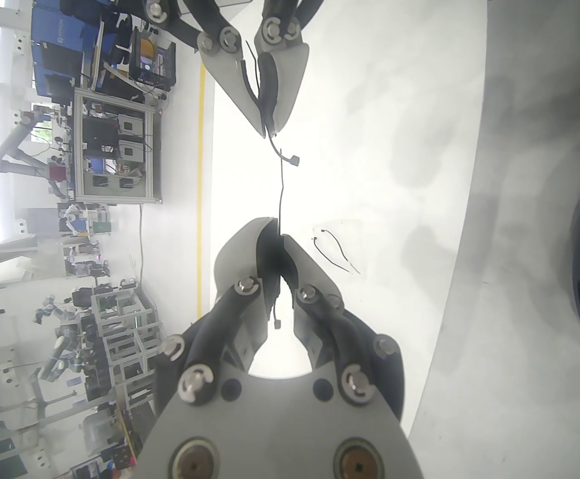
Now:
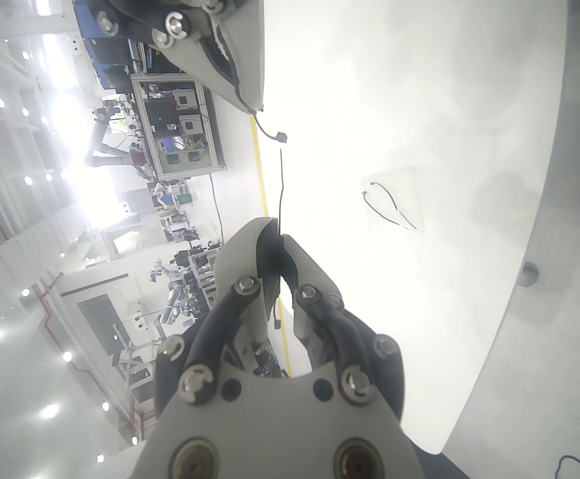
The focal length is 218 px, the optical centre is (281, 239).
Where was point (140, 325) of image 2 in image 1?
[9, 380]
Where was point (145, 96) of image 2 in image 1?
[84, 112]
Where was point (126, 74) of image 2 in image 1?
[70, 85]
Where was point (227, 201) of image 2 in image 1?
[156, 237]
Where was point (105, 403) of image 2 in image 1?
out of view
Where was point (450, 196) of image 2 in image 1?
[388, 247]
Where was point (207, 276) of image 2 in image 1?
[111, 323]
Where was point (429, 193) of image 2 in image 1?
[371, 243]
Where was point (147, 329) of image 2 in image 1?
[18, 387]
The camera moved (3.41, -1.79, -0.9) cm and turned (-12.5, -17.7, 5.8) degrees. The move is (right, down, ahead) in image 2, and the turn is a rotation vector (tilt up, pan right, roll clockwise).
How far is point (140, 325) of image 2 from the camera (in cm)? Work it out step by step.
Match in image 1: (9, 380)
Lens distortion: too large to triangulate
Estimated depth ≈ 558.4 cm
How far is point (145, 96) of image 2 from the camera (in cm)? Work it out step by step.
Match in image 1: (84, 112)
Lens distortion: too large to triangulate
Estimated depth ≈ 269.9 cm
